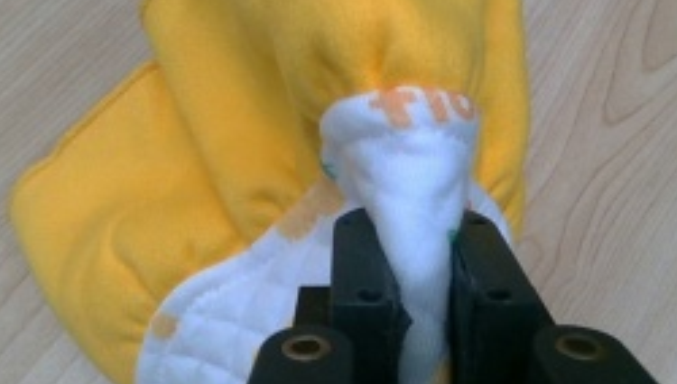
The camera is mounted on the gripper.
Prompt: Please tell me the depth of the point at <456, 306> as seen from the camera. (in inches) Roughly is fine. Number only.
Response: 3

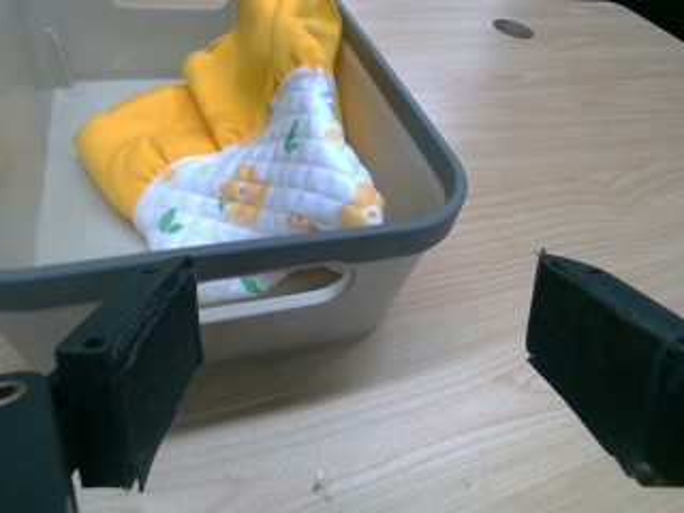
Prompt: Please tell me the depth of the bin at <289, 255> as seen from the camera. (in inches) Roughly is fine. Number only.
Response: 6

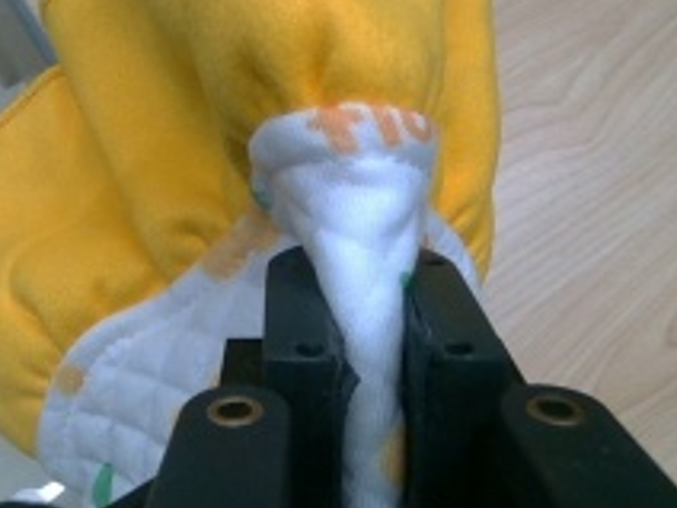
Prompt: Please tell me the depth of the point at <381, 33> as seen from the camera. (in inches) Roughly is fine. Number only.
Response: 4

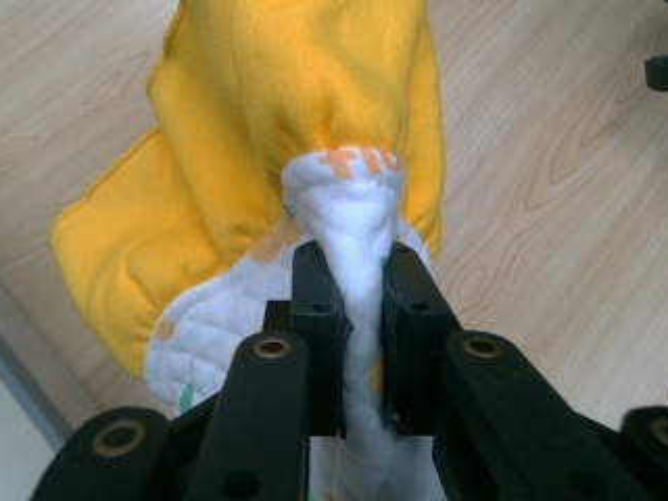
Prompt: Please tell me the depth of the yellow cloth at <280, 134> as seen from the camera. (in inches) Roughly is fine. Number only.
Response: 4

